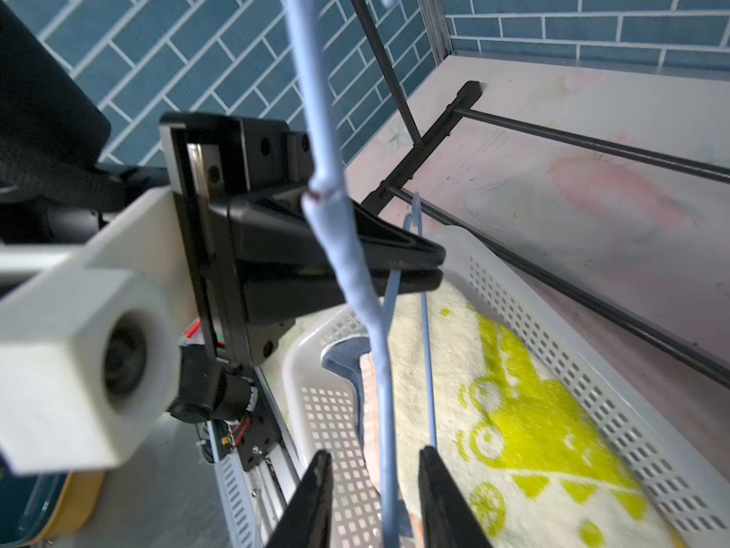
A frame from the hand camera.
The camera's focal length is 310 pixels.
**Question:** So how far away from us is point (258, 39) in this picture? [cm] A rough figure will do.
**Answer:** Roughly 55 cm from the viewpoint.

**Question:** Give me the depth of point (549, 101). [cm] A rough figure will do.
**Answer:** Around 50 cm.

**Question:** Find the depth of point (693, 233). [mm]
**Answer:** The camera is 320 mm from point (693, 233).

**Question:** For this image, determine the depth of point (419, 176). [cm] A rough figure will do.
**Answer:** Looks like 57 cm.

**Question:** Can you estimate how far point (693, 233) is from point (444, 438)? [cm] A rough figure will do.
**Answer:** About 33 cm.

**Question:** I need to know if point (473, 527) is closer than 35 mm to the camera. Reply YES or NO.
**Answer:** NO

